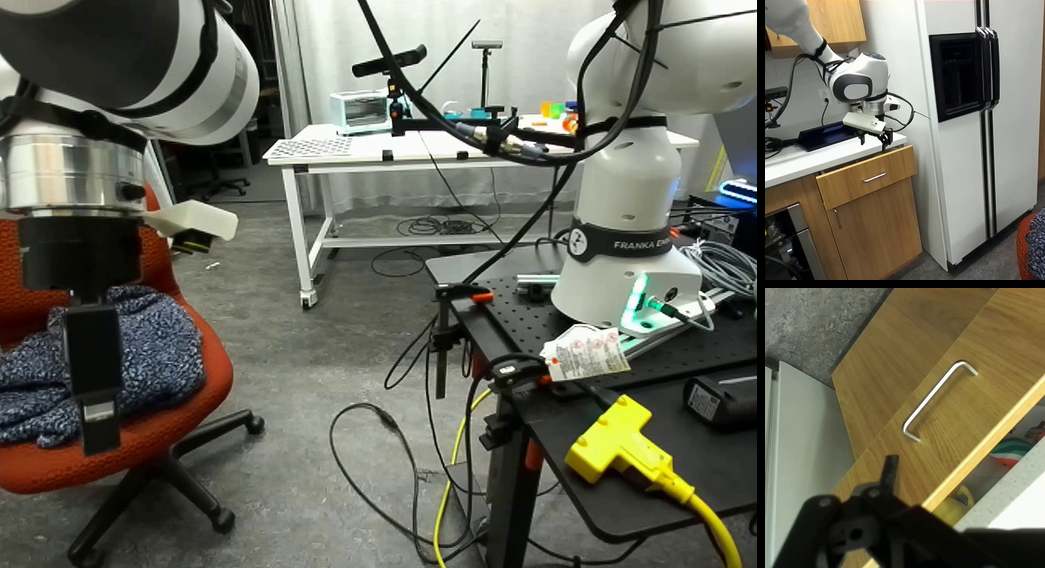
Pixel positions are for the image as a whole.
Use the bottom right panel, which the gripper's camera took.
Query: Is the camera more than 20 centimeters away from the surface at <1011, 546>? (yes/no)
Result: no
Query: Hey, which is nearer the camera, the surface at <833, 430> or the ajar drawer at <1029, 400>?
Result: ajar drawer at <1029, 400>
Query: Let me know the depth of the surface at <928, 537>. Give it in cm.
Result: 8.5
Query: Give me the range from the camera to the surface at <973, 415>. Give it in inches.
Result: 11.7
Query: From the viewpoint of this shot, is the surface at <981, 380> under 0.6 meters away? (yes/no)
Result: yes
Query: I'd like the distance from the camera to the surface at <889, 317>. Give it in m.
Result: 0.777
